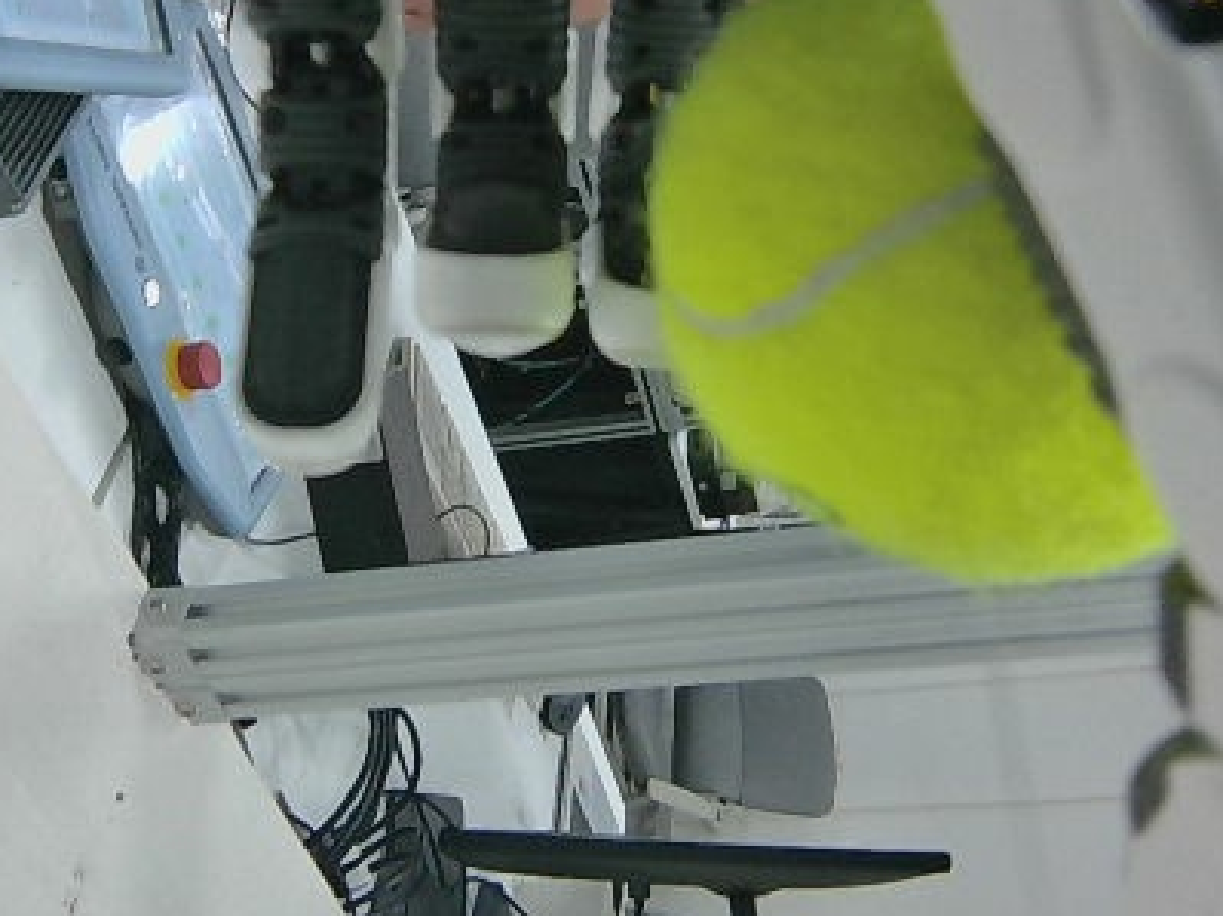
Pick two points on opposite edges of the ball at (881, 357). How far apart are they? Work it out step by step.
True span: about 4.8 cm
Opposite edges: (735, 15), (976, 579)
Span in pixels = sqrt((976 - 735)^2 + (579 - 15)^2) = 613 px
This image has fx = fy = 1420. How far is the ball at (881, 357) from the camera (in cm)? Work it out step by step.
Distance = focal length * true span / span in pixels = 1420 * 4.8 / 613 = 11.1 cm
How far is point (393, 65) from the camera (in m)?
0.173
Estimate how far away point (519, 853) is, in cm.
97.7
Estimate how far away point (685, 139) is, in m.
0.113
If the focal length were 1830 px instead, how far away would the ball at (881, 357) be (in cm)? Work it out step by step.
Distance = focal length * true span / span in pixels = 1830 * 4.8 / 613 = 14.3 cm
